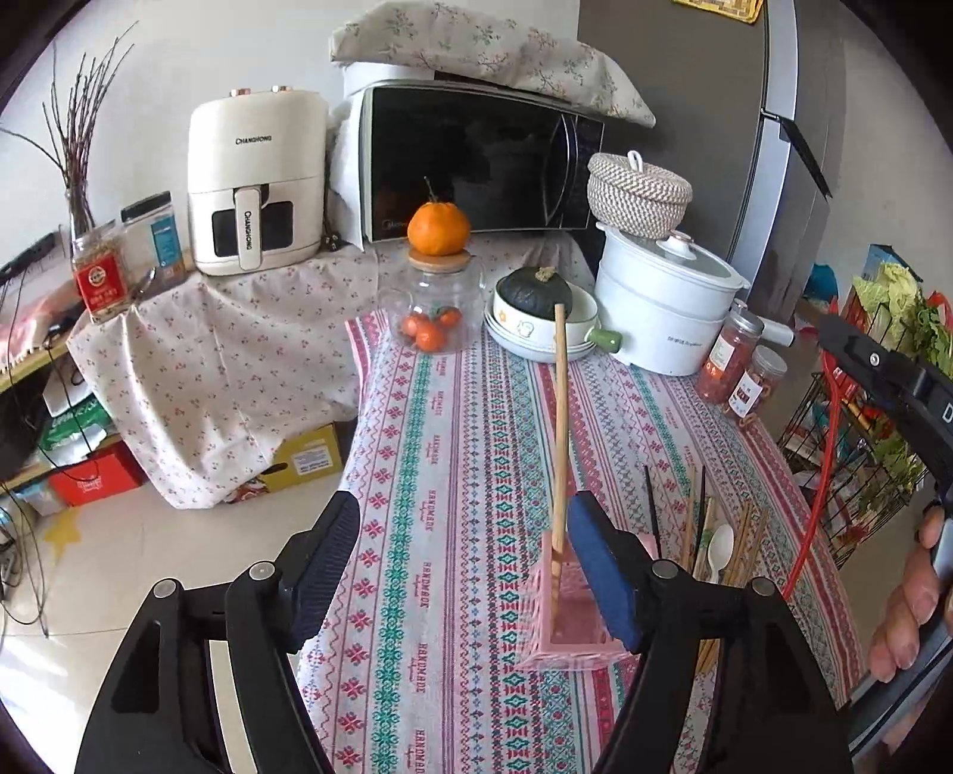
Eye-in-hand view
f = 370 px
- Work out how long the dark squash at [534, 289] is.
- 10.5cm
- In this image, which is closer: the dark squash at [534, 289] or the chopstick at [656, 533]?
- the chopstick
